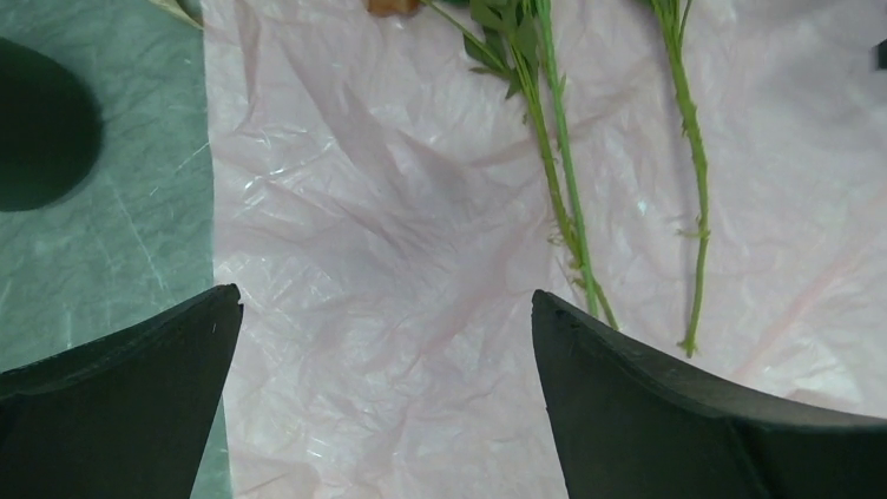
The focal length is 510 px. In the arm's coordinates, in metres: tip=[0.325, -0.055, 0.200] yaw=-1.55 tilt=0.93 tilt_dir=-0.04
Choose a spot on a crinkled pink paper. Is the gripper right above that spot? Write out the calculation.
Crinkled pink paper: at (386, 254)
Where the gripper would land: (370, 277)
Gap right in the image ~ 0.009 m
Gap up in the image ~ 0.016 m
Image right, in the arm's axes = (cos(yaw), sin(yaw)) = (cos(-1.55), sin(-1.55)) = (0.021, -1.000)
Image up, in the arm's axes = (-sin(yaw), cos(yaw)) = (1.000, 0.021)
Move = gap right * image right + gap up * image up = 0.009 * (0.021, -1.000) + 0.016 * (1.000, 0.021) = (0.016, -0.009) m
Target = tip + move = (0.325, -0.055) + (0.016, -0.009) = (0.341, -0.064) m
Distance to move = sqrt(0.016**2 + (-0.009)**2) = 0.018 m
Lined up (within 0.02 m)? 0.018 < 0.02, so yes
